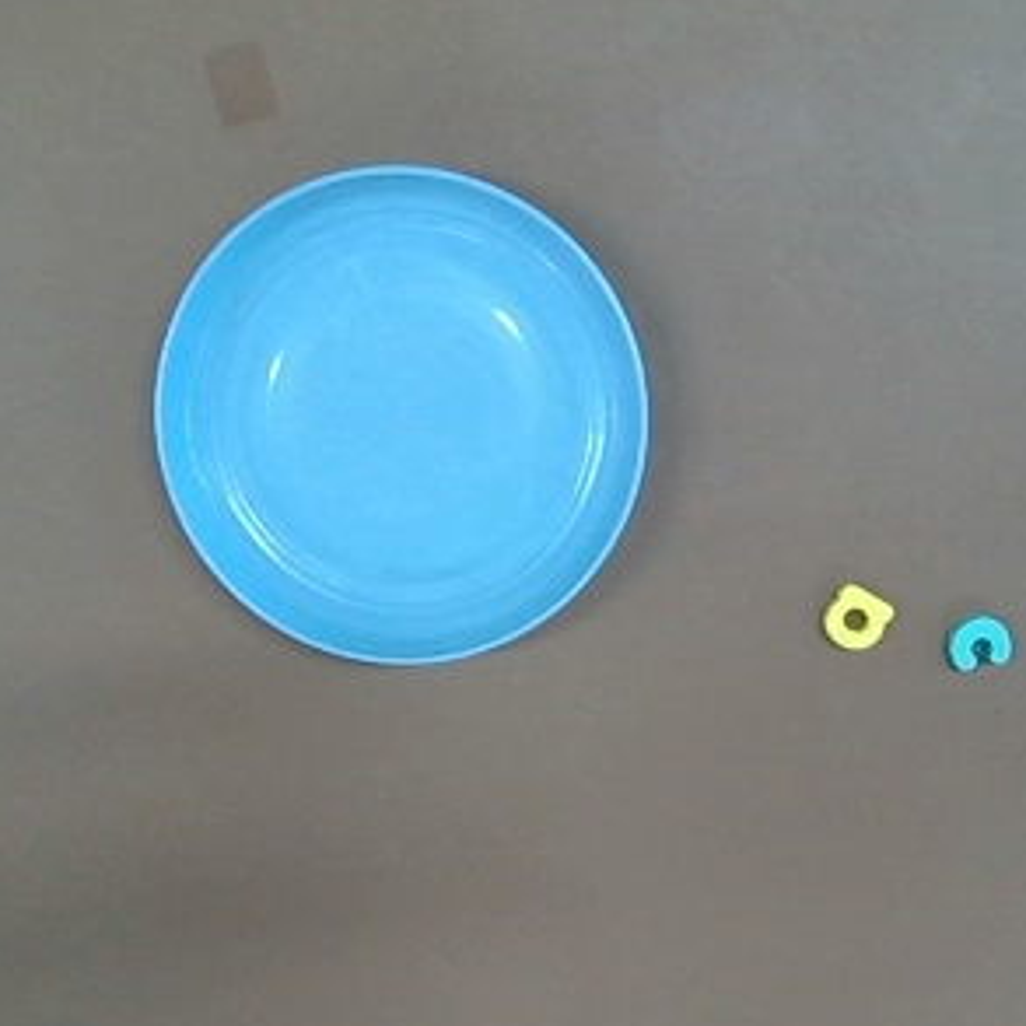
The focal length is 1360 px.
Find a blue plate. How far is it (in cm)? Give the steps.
Pixel: (400, 386)
Opposite edges: (400, 169), (400, 663)
Apparent size = 663 − 169 = 494 px
Actual size ≈ 19.7 cm
Depth = focal length × actual size / apparent size = 1360 × 19.7 / 494 = 54.2 cm
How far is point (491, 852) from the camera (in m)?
0.61
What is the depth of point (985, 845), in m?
0.60
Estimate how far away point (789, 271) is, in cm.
55.0
